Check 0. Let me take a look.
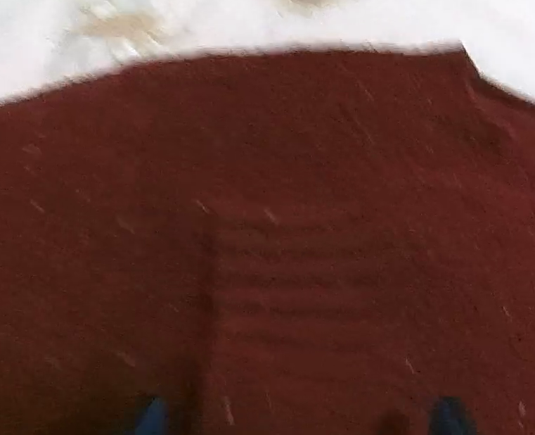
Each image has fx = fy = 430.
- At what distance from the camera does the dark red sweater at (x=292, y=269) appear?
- 6.2 in
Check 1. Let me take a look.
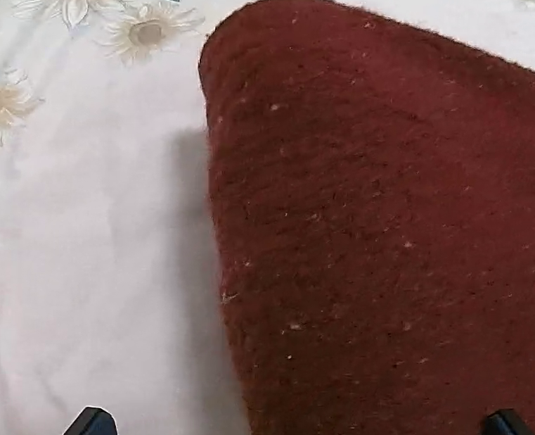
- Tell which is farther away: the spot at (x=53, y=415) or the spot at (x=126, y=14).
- the spot at (x=126, y=14)
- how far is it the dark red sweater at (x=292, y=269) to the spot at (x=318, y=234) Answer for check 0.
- 0.7 in
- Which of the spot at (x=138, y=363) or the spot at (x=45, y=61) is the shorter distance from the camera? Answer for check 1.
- the spot at (x=138, y=363)
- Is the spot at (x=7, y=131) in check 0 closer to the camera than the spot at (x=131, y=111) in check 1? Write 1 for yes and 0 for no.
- 1
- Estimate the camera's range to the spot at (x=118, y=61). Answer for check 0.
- 8.6 in
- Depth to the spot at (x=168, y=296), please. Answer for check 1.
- 7.2 in
